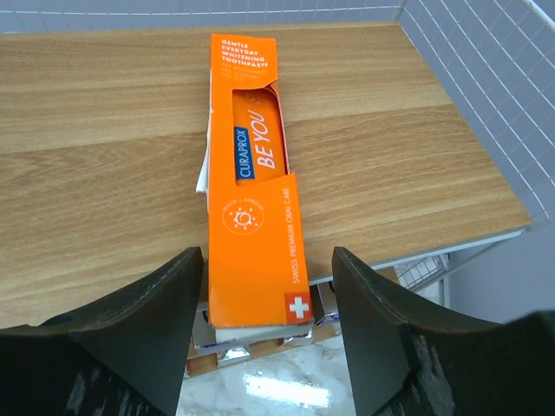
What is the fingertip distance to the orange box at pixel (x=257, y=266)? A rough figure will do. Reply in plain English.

It measures 19 mm.

